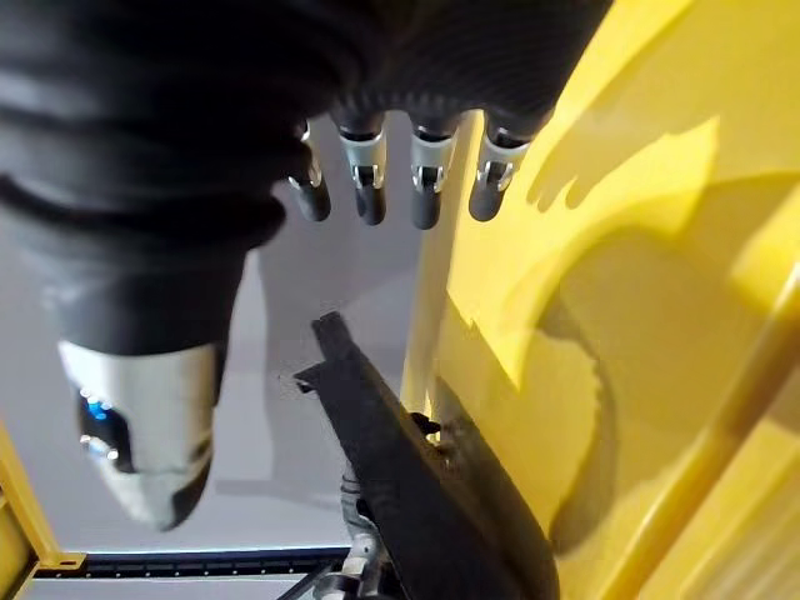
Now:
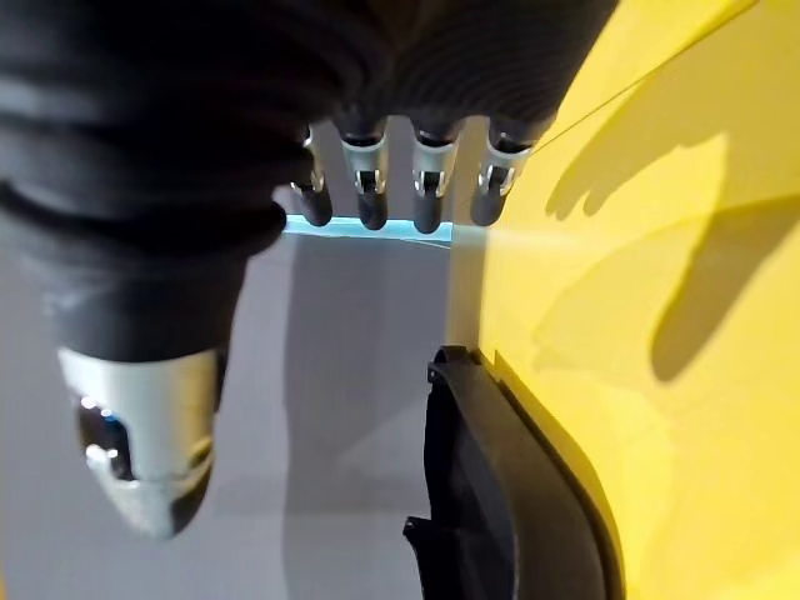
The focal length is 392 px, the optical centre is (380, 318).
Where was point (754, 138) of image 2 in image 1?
[738, 37]
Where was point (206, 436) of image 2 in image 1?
on the gripper
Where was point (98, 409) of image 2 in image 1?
on the gripper
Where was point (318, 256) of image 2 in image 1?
hidden
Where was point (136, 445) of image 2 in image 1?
on the gripper
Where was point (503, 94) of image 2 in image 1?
on the gripper
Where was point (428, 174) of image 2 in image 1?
on the gripper
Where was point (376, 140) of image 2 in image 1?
on the gripper
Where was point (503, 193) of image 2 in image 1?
on the gripper
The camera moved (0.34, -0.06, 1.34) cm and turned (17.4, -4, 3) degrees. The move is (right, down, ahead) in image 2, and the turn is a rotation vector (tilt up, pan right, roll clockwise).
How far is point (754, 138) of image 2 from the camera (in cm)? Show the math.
Match in image 1: (738, 37)
Lens distortion: too large to triangulate
Depth by eye ≈ 9.6 cm
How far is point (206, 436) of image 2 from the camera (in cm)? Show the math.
Match in image 1: it moves with the camera, so can't triangulate
Depth by eye ≈ 7.9 cm
